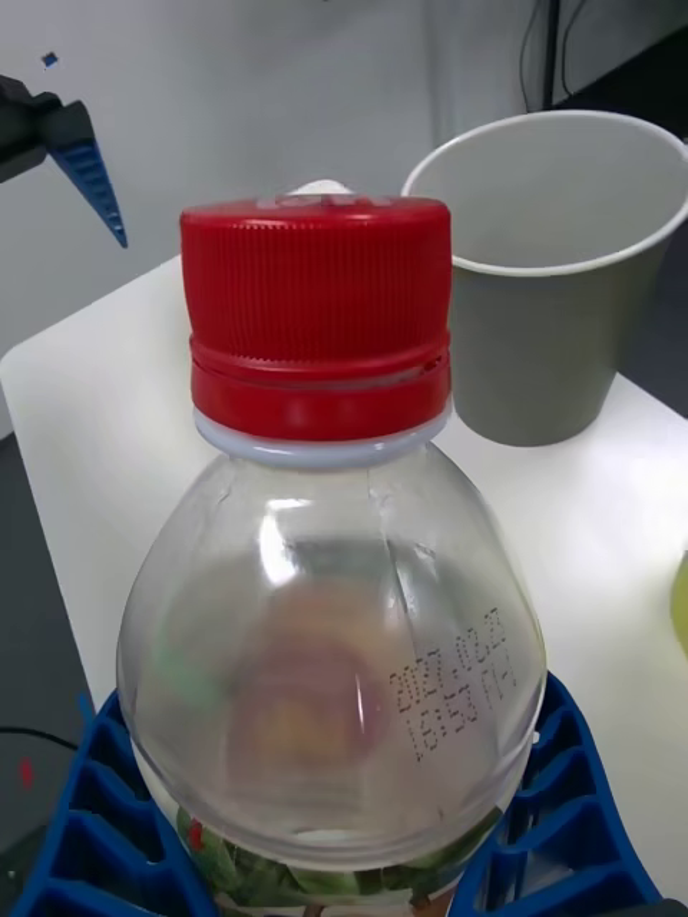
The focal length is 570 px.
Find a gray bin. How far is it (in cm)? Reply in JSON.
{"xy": [552, 272], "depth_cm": 36.0}
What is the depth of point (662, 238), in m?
0.355
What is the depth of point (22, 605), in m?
1.506
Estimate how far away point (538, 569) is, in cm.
48.6
